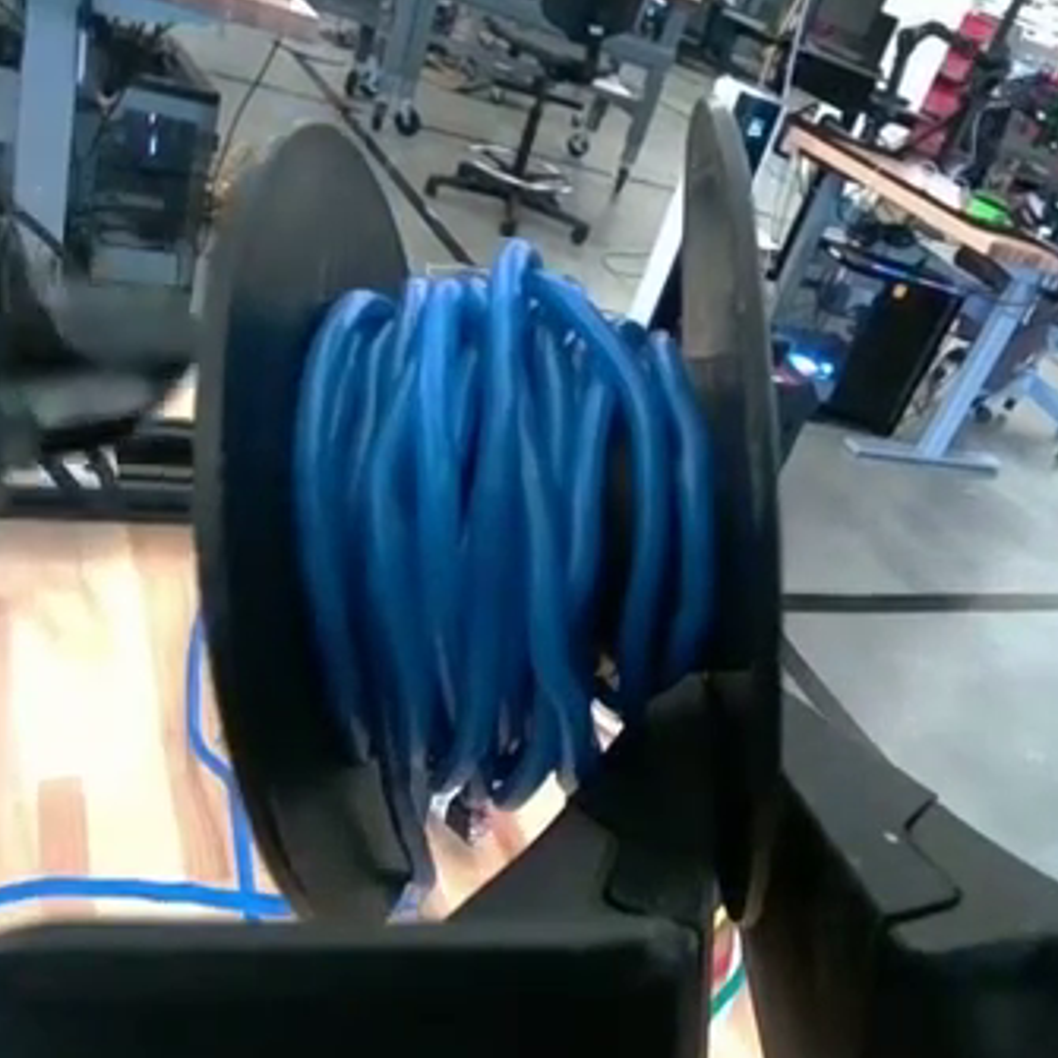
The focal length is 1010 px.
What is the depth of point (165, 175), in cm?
222.3
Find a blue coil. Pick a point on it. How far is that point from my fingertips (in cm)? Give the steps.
Where the fingertips would meet: at (715, 713), depth ≈ 10.9 cm
Blue coil: at (424, 468), depth ≈ 9.8 cm
Ahead = object depth - fingertip depth = 9.8 - 10.9 = -1.1 cm
Right of the fingertips ≈ -2.9 cm
Down from the fingertips ≈ -2.5 cm
Straight-line distance = √(ahead² + right² + down²) = √((-1.1)² + (-2.9)² + (-2.5)²) = 4.0 cm
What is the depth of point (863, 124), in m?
3.457
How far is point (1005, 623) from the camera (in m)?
2.490
